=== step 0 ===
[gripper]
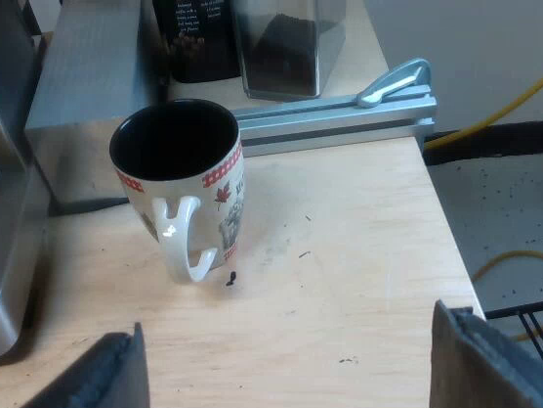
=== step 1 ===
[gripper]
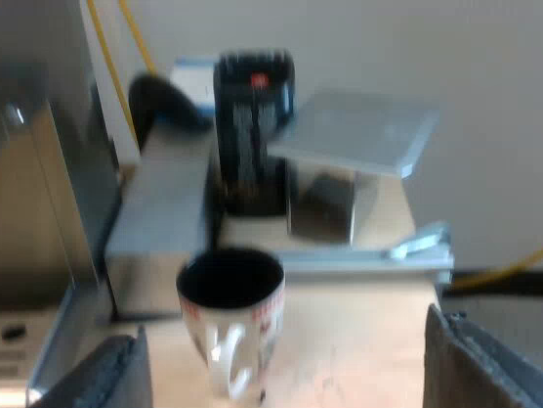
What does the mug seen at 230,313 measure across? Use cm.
7.2
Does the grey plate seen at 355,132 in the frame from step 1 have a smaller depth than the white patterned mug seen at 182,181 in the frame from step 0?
no
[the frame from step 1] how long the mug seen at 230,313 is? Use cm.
11.7
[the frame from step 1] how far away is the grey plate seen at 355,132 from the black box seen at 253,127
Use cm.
10.3
